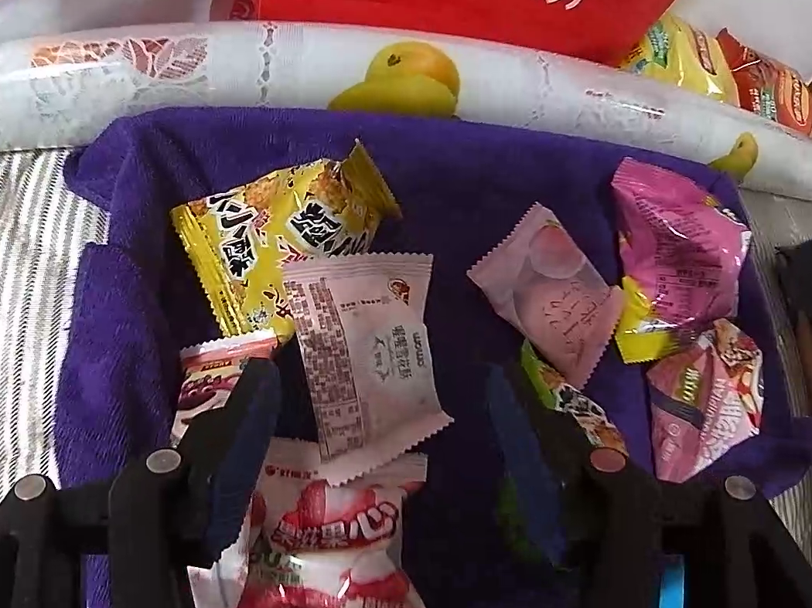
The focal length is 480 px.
<question>Which way should the purple towel located at (x=121, y=297) slide to reach the farther side edge of the photo, right or left?</question>
<answer>right</answer>
<question>If the two vertical halves of the frame changed places, would the part of the purple towel located at (x=121, y=297) be found to the left of the centre line?</question>
<answer>no</answer>
